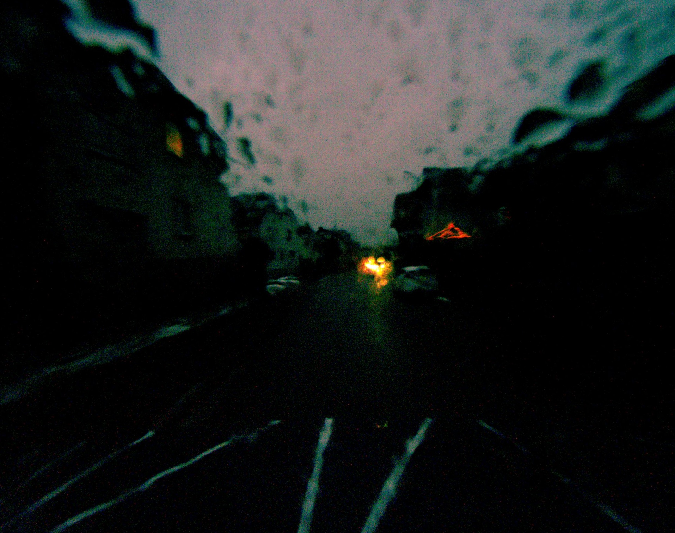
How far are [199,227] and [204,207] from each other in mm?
1215

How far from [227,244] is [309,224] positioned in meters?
47.0

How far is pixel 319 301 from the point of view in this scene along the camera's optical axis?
14234 mm

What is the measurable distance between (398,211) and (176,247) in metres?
41.4

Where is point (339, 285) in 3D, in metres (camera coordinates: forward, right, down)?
(27.57, 0.23, 1.77)

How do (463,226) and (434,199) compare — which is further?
(434,199)

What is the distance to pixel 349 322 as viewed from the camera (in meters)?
9.23

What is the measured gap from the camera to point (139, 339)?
6.43 metres

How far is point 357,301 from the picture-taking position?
47.4 feet

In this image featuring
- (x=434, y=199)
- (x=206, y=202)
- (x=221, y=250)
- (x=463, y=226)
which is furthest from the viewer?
(x=434, y=199)

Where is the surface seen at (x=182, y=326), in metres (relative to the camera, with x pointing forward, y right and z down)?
(7.96, -4.24, 1.63)

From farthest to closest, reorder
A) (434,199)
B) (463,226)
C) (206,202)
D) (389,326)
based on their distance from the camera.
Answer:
(434,199), (463,226), (206,202), (389,326)

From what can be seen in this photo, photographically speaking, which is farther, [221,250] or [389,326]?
[221,250]

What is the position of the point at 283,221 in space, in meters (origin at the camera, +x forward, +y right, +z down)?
(37.02, -6.73, -5.70)

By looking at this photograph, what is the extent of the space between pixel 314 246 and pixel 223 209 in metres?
40.6

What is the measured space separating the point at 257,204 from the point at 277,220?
2.95 m

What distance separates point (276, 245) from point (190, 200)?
75.7 feet

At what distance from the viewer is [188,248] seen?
11865 mm

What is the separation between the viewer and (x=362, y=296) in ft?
56.7

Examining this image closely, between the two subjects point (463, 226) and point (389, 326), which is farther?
point (463, 226)

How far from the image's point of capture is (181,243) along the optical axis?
11379 millimetres

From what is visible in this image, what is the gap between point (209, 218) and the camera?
14424 millimetres

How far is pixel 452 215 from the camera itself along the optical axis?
97.4ft
